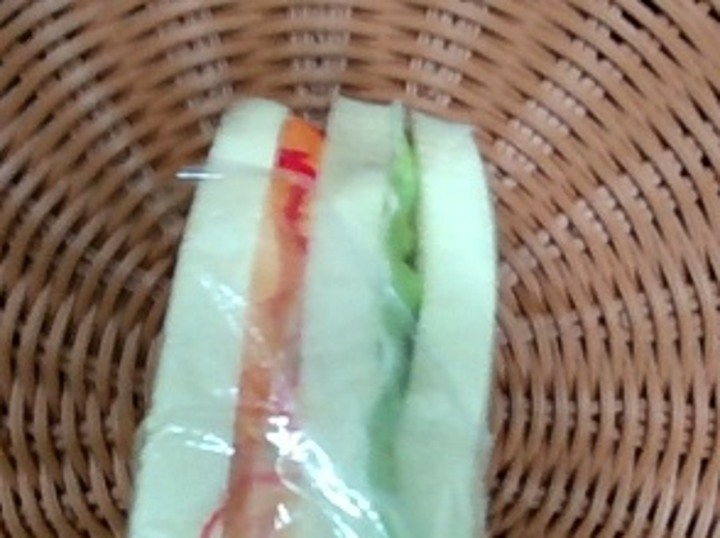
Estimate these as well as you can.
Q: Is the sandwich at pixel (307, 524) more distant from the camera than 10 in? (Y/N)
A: N
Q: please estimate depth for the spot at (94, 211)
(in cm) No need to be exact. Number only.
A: 19
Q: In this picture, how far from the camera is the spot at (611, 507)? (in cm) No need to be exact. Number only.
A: 20
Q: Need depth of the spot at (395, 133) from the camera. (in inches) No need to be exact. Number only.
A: 7
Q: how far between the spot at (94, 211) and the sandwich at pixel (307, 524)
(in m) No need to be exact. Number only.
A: 0.10
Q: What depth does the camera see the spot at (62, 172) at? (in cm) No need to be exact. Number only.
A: 19
